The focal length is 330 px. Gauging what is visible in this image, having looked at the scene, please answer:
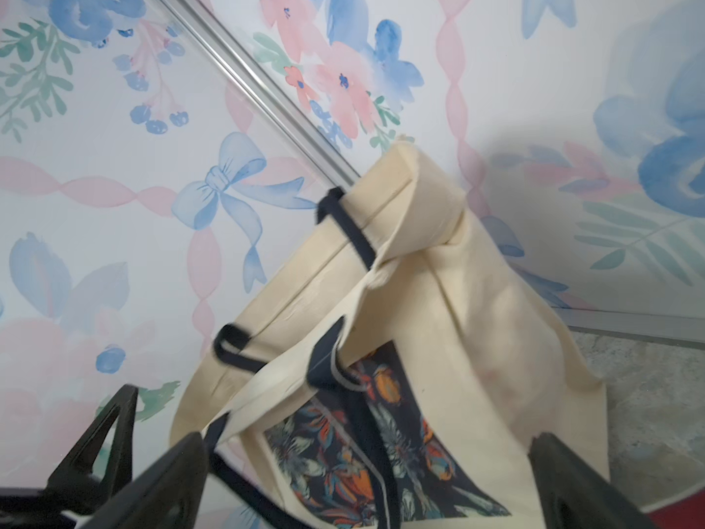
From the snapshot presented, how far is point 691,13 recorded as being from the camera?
0.138 m

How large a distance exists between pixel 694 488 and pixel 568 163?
192 mm

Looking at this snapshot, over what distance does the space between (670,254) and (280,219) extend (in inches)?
16.92

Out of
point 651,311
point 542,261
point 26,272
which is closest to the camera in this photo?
point 651,311

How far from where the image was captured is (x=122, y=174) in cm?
43.2

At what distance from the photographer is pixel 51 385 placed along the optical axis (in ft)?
1.328

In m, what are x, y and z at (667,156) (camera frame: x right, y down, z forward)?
(0.188, -0.060, 0.181)

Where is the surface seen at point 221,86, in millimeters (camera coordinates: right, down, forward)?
(-177, -228, 470)

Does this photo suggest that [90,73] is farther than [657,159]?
Yes

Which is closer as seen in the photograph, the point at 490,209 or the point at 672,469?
the point at 672,469

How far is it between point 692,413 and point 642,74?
181mm

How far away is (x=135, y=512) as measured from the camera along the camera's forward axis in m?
0.072

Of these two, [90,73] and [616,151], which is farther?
[90,73]

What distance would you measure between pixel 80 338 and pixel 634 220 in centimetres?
56.1

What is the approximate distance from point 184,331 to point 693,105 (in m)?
0.510

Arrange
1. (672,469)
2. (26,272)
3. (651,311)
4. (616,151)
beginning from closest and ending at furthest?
(672,469) → (616,151) → (651,311) → (26,272)

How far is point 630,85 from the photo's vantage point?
6.77 inches

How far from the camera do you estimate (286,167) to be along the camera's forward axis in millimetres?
491

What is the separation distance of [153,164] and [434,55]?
37.0 cm

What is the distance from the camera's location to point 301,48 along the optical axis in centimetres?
36.3

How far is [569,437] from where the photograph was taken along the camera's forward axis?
193mm

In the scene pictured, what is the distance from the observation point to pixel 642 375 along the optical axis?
0.686ft

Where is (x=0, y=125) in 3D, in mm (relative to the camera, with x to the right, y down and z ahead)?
(-388, -145, 400)
